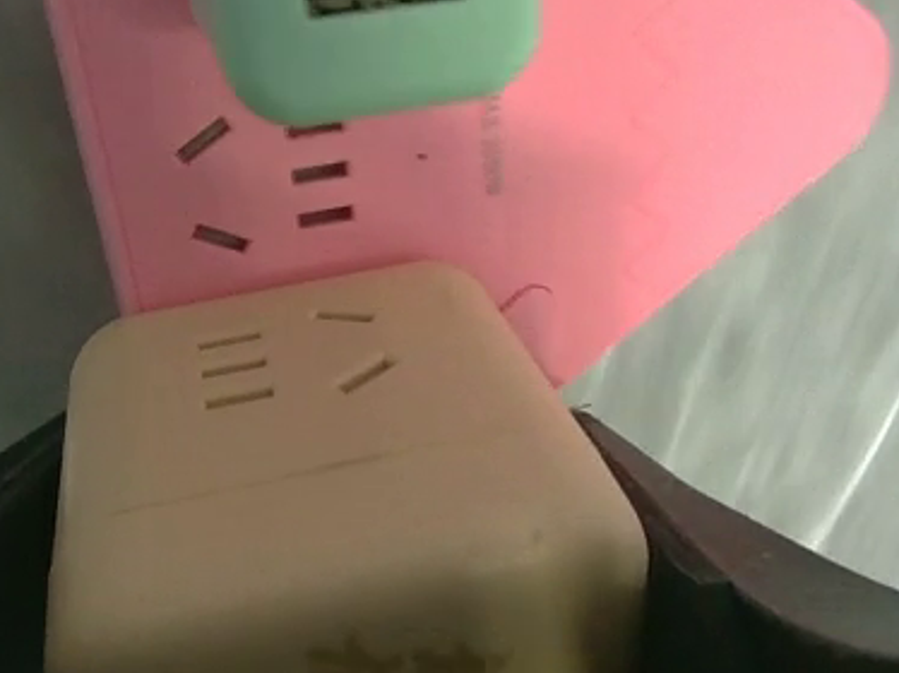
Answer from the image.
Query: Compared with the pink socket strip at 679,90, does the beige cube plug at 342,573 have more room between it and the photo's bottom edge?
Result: No.
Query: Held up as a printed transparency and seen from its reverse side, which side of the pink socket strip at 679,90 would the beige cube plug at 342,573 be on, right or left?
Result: Right.
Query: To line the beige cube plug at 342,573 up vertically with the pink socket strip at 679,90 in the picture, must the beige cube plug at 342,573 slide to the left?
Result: No.
